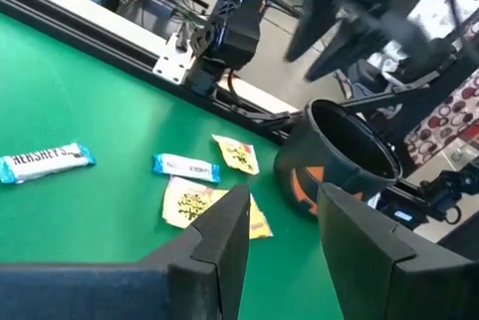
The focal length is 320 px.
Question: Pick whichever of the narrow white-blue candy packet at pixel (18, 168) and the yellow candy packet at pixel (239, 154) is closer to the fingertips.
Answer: My pick is the narrow white-blue candy packet.

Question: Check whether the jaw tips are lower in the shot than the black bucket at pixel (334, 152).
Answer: Yes.

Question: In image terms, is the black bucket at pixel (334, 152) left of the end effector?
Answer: No

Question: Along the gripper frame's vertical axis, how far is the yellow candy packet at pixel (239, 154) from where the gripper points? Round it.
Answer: The gripper's vertical error to the yellow candy packet at pixel (239, 154), expressed in its own frame, is 14 cm down.

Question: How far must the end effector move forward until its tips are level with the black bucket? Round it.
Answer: Close to 29 cm.

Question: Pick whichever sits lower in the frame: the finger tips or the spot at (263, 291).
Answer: In the frame, the spot at (263, 291) appears lower than the finger tips.

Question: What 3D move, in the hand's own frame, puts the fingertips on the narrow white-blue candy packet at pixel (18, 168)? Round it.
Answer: Go 25 cm to the left, 7 cm down and 19 cm forward.

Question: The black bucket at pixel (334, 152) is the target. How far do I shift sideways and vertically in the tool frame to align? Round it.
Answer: In the gripper's frame, pointing the fingers straight at the black bucket at pixel (334, 152) calls for a shift of 9 cm to the right and 10 cm down.

